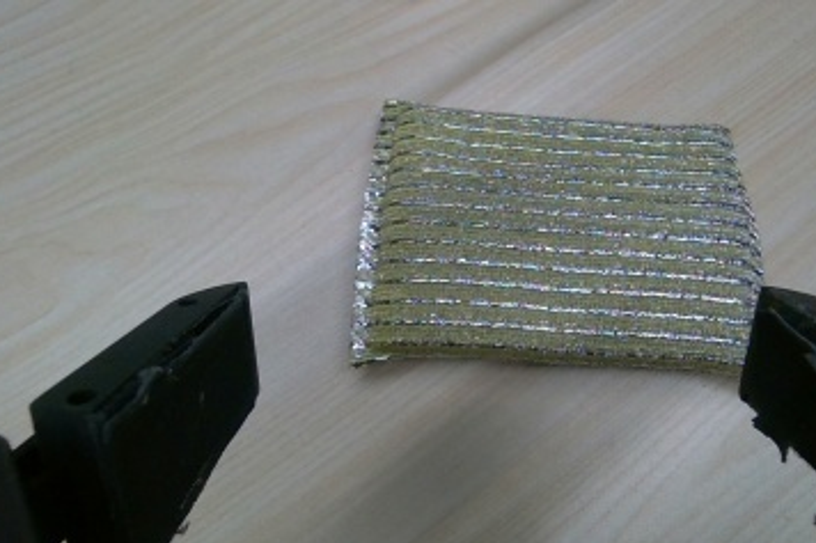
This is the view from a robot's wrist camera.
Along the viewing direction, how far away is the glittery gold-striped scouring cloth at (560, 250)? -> 6.1 inches
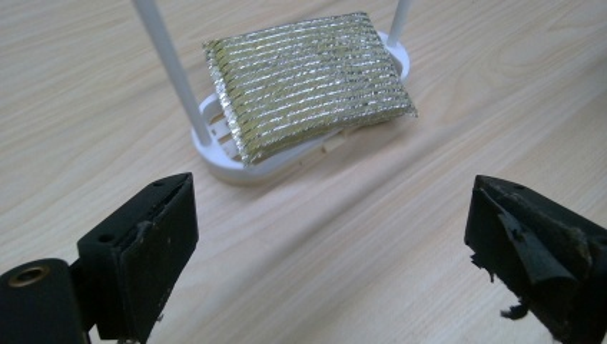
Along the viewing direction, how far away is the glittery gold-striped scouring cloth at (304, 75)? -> 7.9 inches
